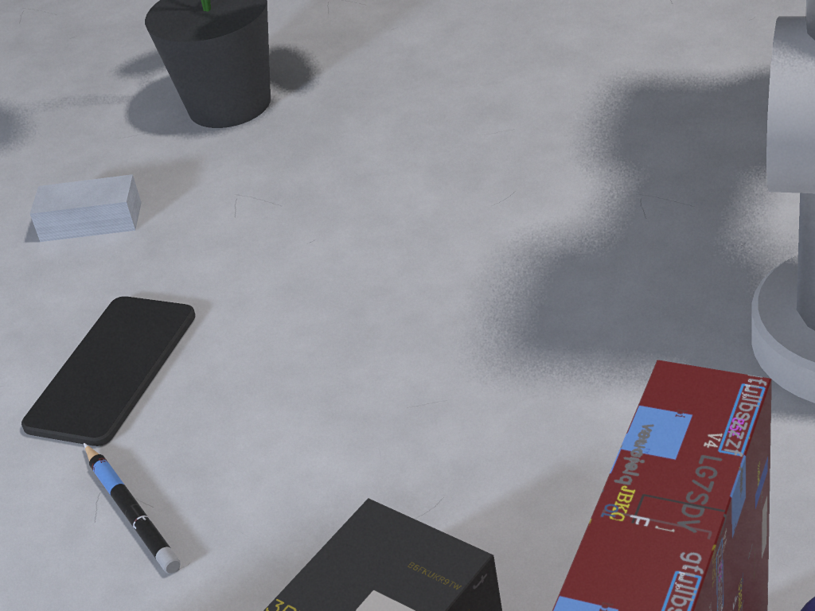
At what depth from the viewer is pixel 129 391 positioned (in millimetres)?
1072

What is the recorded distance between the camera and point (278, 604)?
0.835 m

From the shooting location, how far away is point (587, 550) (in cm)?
63.3

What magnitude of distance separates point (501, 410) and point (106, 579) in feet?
0.920

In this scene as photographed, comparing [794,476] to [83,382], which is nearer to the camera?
[794,476]

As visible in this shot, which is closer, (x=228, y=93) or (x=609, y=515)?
(x=609, y=515)

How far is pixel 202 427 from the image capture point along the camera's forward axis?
41.13 inches

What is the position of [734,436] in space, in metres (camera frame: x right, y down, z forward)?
(0.146, 0.058, 0.672)

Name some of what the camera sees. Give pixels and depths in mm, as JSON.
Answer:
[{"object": "block", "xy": [86, 208], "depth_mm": 1226}, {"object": "phone", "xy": [108, 371], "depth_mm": 1093}]

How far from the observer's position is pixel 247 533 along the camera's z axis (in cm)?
96.2

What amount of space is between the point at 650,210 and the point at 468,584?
0.434 metres

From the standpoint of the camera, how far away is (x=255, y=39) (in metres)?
1.300

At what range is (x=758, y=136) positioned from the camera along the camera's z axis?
1.221m

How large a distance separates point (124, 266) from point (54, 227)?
79 millimetres

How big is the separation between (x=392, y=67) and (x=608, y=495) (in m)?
0.797

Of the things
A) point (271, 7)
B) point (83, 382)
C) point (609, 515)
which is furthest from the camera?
point (271, 7)

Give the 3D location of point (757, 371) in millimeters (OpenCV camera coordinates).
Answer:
(234, 44, 1011)

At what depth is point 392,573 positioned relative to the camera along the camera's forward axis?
84.0 centimetres
